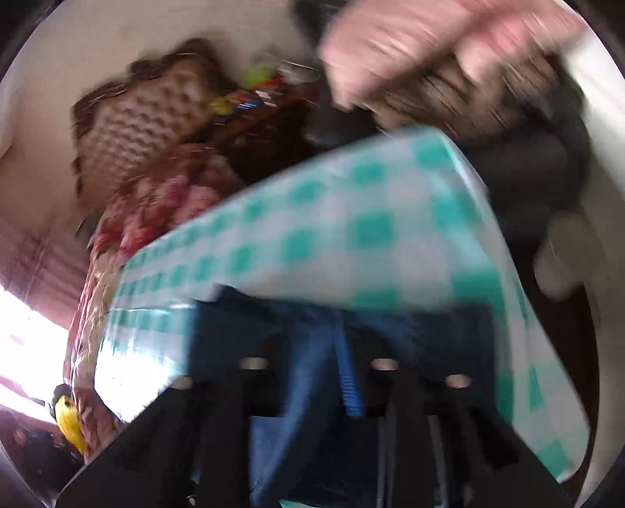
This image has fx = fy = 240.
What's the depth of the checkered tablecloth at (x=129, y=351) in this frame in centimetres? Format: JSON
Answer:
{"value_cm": 47.8}
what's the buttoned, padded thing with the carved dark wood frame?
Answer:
it's the headboard of a bed.
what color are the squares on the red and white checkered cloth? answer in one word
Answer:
green
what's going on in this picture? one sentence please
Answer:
a gripper is over some dark blue fabric on a covered table, with a bed and some furniture in the blurry background.
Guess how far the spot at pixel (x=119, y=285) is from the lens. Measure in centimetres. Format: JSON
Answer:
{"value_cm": 72.7}
